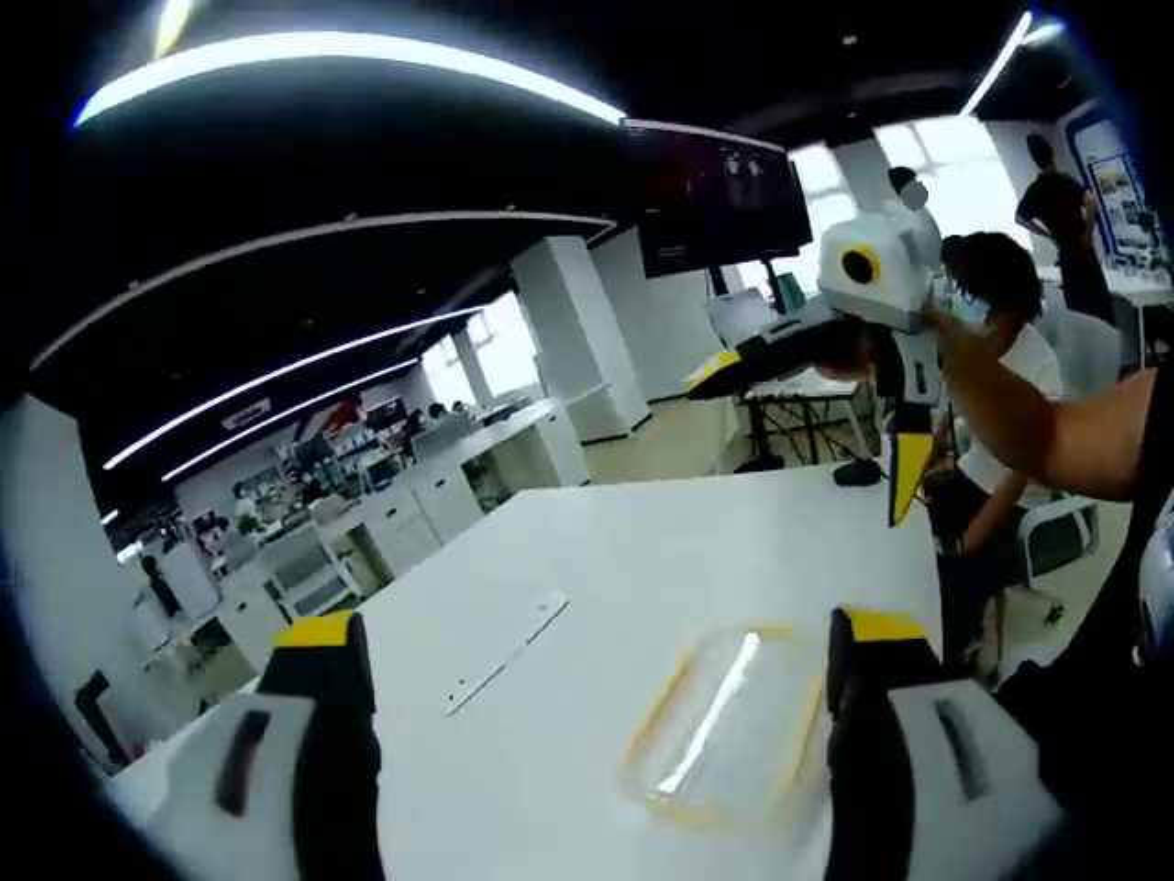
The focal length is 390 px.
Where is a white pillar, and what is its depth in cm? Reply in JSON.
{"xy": [584, 362], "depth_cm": 442.0}
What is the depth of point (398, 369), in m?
5.679
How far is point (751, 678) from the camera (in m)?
0.344
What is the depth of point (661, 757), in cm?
28.8
